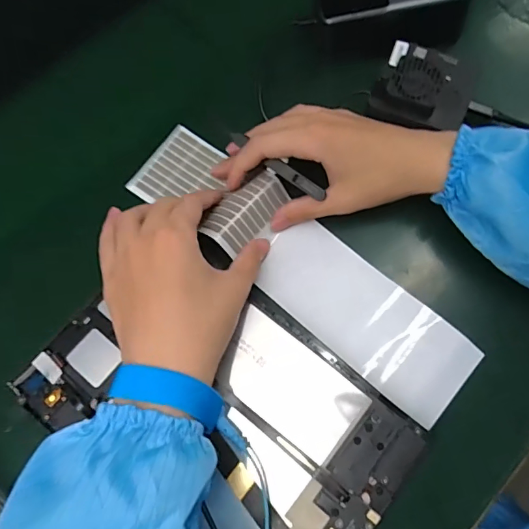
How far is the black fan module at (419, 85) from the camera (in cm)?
34.7
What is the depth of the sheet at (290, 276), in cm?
32.8
